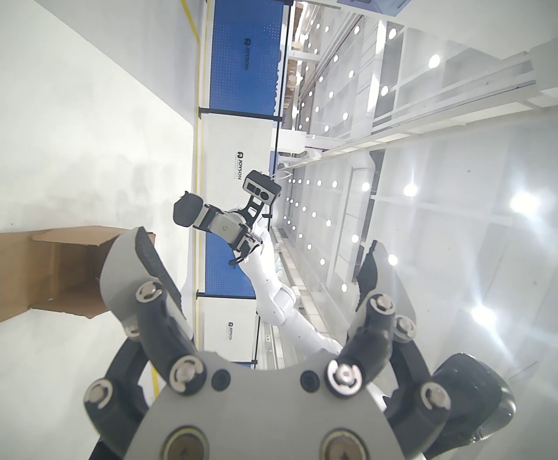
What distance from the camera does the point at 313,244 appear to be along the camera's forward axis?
24.008ft

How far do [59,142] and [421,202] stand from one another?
5399 millimetres

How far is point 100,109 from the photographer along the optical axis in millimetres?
279

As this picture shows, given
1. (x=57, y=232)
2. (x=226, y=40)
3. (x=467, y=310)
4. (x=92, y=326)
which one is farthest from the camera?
(x=467, y=310)

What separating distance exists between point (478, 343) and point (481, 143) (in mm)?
3454

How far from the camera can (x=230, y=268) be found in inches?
141.05

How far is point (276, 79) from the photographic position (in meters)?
2.820

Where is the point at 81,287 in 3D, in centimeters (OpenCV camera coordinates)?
(-24.7, 7.1, 26.5)

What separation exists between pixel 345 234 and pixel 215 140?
4.623 meters

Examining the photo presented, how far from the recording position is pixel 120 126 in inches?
12.98

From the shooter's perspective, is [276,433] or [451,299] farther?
[451,299]

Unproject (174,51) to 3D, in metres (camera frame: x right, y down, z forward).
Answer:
(-0.869, -1.723, 1.864)

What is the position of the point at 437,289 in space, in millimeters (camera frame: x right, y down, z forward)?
(3395, 1093, 3993)

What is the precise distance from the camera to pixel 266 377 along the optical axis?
2.36 inches

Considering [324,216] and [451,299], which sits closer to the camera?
[451,299]

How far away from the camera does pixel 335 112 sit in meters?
6.053

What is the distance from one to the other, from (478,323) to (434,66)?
4675 millimetres

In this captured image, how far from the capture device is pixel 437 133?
397.2cm

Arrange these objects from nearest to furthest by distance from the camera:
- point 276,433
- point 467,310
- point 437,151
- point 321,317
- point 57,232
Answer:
1. point 276,433
2. point 57,232
3. point 467,310
4. point 437,151
5. point 321,317

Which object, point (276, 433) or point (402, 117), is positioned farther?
point (402, 117)

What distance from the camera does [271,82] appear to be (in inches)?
111.30

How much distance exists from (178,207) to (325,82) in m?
7.672

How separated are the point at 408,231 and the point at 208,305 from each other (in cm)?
446.6
